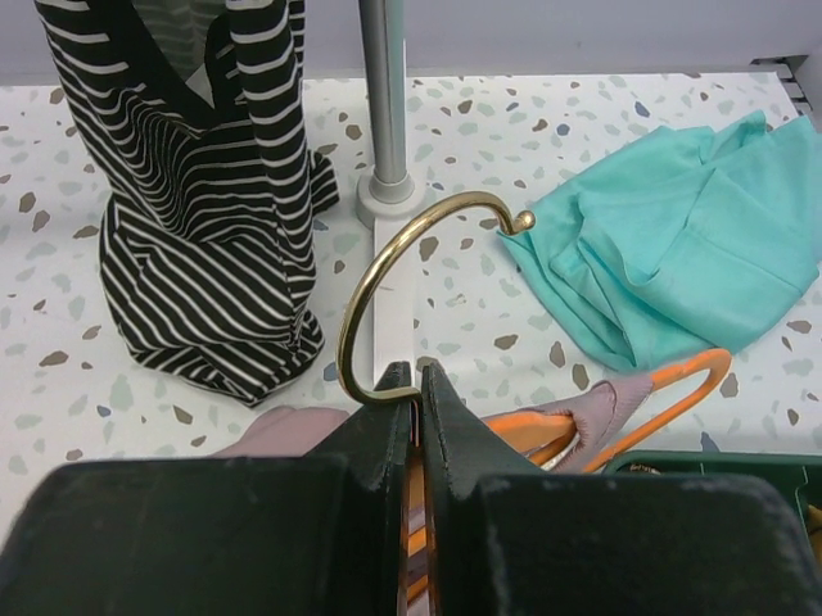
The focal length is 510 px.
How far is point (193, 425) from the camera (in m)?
0.345
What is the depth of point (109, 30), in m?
0.146
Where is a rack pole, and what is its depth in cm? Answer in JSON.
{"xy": [382, 103], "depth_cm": 31.8}
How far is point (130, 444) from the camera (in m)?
0.337
